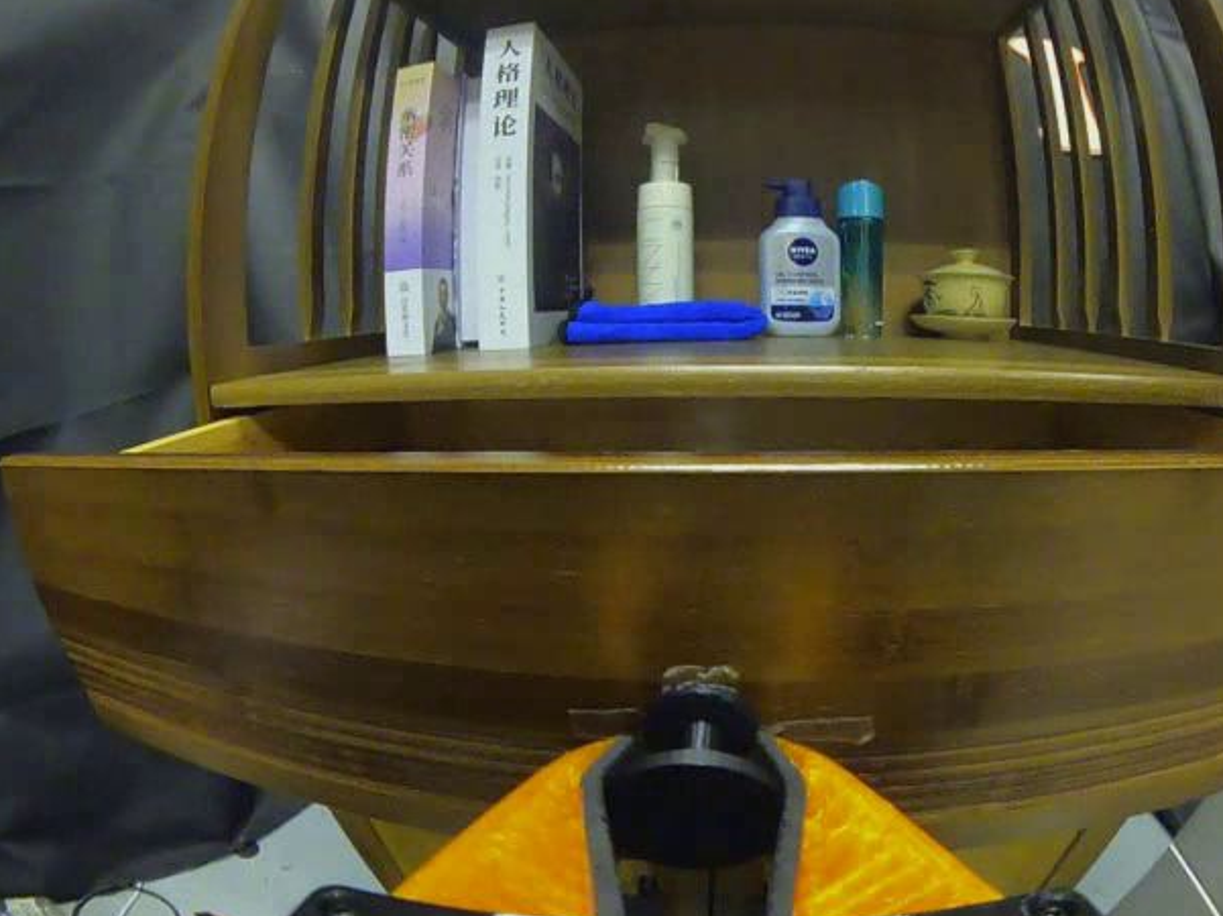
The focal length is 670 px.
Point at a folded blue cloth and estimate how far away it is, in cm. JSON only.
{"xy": [664, 314], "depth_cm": 42.7}
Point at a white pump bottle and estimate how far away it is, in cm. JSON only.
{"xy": [664, 222], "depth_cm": 46.0}
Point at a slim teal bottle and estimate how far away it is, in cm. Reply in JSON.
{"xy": [857, 257], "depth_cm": 46.8}
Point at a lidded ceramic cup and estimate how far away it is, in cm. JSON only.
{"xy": [965, 292], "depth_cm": 47.0}
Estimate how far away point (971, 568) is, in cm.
14.0
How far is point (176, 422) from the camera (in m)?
0.65
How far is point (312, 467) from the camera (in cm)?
13.8
